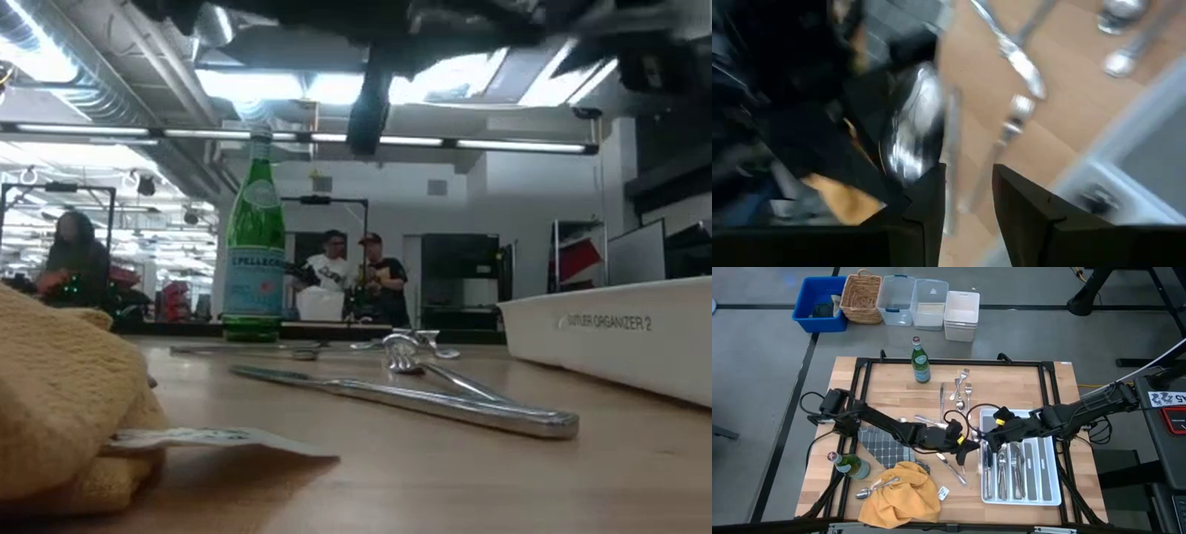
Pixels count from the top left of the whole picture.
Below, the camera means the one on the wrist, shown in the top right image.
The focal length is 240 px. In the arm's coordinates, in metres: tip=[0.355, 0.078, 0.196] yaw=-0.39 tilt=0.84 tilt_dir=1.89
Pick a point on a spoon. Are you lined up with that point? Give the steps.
Spoon: pixel (911, 141)
Spot straight below the gripper: (1062, 183)
Error right in the image ≈ -0.034 m
Error up in the image ≈ 0.017 m
Image right, in the arm's axes = (cos(yaw), sin(yaw)) = (cos(-0.39), sin(-0.39)) = (0.925, -0.380)
Image up, in the arm's axes = (-sin(yaw), cos(yaw)) = (0.380, 0.925)
Move = error right × image right + error up × image up = -0.034 × (0.925, -0.380) + 0.017 × (0.380, 0.925) = (-0.025, 0.029) m
New position = tip + move = (0.355, 0.078) + (-0.025, 0.029) = (0.330, 0.107) m
Length of the move = √((-0.025)² + 0.029²) = 0.038 m
Lined up (within 0.02 m)? 0.038 ≥ 0.02, so no
